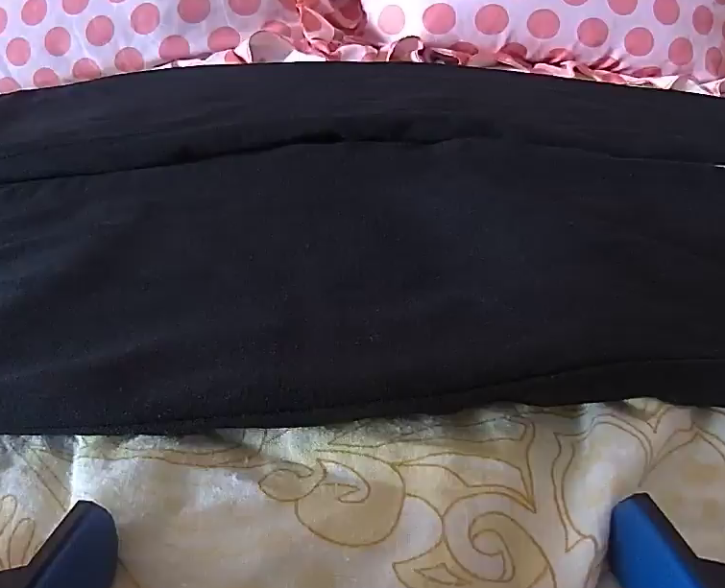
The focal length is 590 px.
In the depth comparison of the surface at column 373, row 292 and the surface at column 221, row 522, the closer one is the surface at column 221, row 522.
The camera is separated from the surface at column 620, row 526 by 102 mm.
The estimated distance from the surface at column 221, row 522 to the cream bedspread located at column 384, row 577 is 34 mm.
